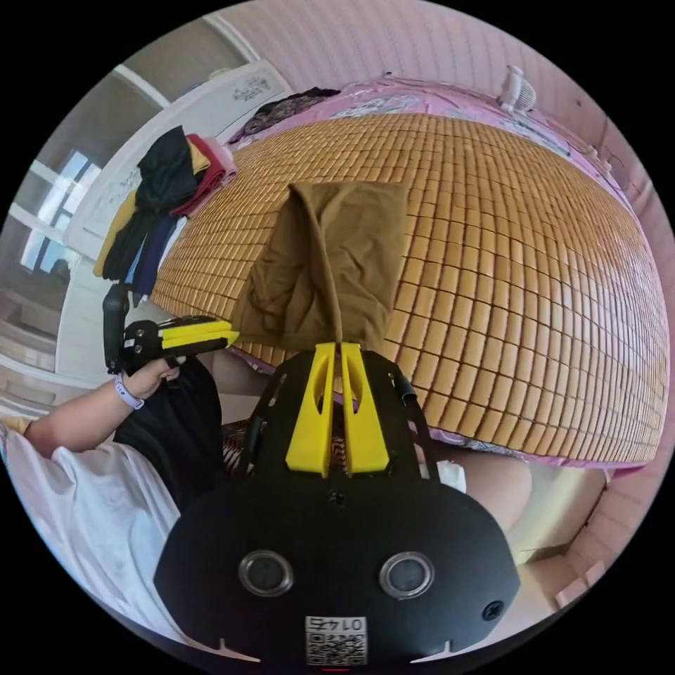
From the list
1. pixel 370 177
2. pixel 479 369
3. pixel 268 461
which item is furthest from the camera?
pixel 370 177

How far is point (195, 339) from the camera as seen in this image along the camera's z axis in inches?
7.09

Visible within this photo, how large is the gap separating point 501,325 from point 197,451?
0.389 metres

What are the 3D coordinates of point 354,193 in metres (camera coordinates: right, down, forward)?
(0.020, -0.201, 0.218)

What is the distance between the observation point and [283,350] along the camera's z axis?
0.738 feet

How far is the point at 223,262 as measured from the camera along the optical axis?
0.975 ft

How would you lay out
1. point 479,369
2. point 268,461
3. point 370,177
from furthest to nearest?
point 370,177
point 479,369
point 268,461

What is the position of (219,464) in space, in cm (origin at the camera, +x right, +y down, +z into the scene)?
(-16.7, 16.7, 21.7)

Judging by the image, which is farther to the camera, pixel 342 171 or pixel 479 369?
pixel 342 171

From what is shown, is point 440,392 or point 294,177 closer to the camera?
point 440,392

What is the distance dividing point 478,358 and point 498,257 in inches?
4.69

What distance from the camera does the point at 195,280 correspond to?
317 mm

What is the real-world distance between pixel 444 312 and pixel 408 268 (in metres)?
0.061

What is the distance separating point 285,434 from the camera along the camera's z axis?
66mm

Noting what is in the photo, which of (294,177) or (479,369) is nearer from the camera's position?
(479,369)

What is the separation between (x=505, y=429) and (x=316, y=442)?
19.0cm

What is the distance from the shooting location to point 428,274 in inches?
7.38

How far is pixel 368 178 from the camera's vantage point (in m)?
0.246

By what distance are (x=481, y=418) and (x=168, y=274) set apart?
2.240ft

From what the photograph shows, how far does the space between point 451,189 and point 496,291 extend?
16.6cm

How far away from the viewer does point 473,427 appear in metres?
0.150

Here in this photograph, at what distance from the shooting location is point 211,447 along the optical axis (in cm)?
22.6

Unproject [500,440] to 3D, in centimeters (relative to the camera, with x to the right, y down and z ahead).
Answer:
(15.6, 9.2, 13.9)
